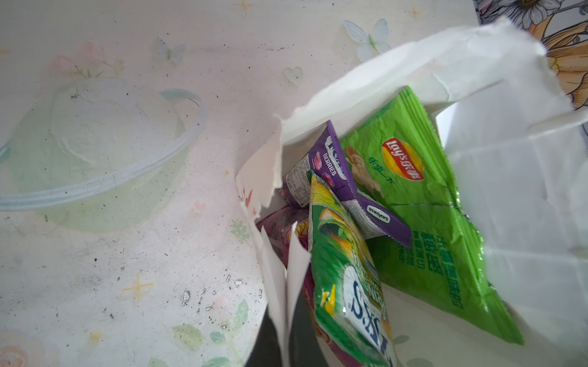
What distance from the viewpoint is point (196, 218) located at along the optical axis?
0.29 meters

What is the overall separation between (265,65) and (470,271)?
1.155 feet

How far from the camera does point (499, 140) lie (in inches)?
4.34

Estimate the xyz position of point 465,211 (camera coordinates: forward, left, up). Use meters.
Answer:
(0.138, -0.119, -0.022)

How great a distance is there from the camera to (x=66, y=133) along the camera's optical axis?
0.26 meters

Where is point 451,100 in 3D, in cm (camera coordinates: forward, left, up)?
(13.0, -10.4, 4.5)

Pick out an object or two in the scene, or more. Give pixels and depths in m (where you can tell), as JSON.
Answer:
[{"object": "magenta packet", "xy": [279, 222]}, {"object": "large light-green crinkly packet", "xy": [413, 196], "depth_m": 0.157}]

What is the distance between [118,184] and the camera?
274 millimetres

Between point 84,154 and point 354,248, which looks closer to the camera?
point 354,248

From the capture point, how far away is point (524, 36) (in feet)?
0.28

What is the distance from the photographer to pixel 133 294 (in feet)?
0.87

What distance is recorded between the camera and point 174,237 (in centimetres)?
28.5

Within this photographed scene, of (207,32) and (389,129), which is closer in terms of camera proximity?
(389,129)

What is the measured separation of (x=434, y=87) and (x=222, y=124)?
27.0cm

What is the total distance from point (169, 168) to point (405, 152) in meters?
0.29

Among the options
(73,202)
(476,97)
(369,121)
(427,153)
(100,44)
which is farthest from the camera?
(100,44)

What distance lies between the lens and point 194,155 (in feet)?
0.99

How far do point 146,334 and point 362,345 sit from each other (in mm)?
290
